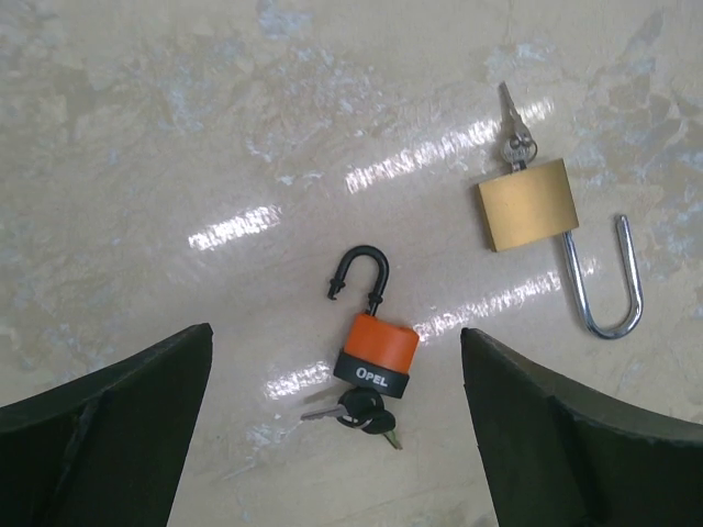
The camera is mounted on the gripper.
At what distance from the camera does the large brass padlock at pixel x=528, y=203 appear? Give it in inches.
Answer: 10.3 in
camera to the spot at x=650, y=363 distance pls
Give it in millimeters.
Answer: 292 mm
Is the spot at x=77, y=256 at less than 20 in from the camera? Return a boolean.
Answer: true
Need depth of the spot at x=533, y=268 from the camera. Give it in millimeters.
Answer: 282 mm
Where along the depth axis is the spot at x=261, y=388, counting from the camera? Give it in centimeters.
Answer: 28.2 cm
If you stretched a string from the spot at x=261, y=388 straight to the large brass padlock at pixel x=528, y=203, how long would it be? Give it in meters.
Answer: 0.207 m
